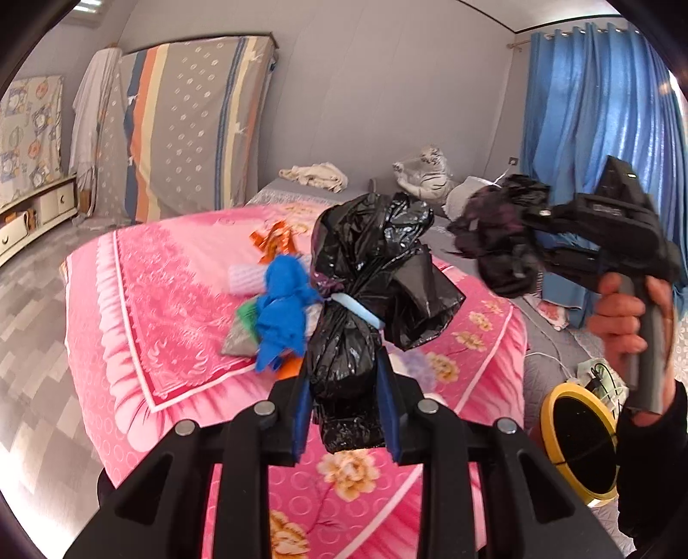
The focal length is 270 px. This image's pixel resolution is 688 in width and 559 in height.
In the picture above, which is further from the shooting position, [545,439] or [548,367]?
[548,367]

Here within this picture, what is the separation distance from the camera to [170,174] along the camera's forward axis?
1.621 meters

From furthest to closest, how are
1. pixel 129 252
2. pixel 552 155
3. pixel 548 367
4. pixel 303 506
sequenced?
1. pixel 552 155
2. pixel 548 367
3. pixel 129 252
4. pixel 303 506

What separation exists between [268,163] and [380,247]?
8.029 feet

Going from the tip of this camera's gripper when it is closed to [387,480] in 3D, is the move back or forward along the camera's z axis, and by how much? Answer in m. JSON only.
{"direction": "forward", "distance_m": 0.035}

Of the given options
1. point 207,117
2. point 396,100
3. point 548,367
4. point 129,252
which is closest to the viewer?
point 129,252

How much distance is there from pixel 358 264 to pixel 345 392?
0.187ft

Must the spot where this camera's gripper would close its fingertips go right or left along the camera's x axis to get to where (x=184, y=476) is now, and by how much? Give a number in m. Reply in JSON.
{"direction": "left", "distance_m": 0.038}

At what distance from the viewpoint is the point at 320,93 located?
1857 millimetres

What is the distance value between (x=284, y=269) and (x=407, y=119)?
8.098 feet

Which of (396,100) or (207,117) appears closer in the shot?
(207,117)

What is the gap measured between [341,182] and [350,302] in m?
1.977

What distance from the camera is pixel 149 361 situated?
204mm

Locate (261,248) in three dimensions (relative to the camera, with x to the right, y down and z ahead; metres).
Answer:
(-0.104, -0.055, 0.319)

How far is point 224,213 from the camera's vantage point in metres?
0.611

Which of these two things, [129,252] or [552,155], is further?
[552,155]

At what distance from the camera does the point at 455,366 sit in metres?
0.299

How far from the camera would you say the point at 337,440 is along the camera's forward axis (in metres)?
0.106

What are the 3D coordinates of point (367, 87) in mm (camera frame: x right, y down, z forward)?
(202, -1848, 1848)

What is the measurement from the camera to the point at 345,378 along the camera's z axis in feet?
0.342

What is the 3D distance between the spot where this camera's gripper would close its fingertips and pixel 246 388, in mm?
135

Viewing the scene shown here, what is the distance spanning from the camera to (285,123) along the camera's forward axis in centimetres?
197.8

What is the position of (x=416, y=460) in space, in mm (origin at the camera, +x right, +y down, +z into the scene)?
(20, 47, 62)

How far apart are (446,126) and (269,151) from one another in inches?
67.45

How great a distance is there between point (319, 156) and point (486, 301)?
216.0cm

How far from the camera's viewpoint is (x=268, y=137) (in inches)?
79.85

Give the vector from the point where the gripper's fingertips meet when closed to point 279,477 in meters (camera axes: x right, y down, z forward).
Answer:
(-0.047, 0.099, 0.022)
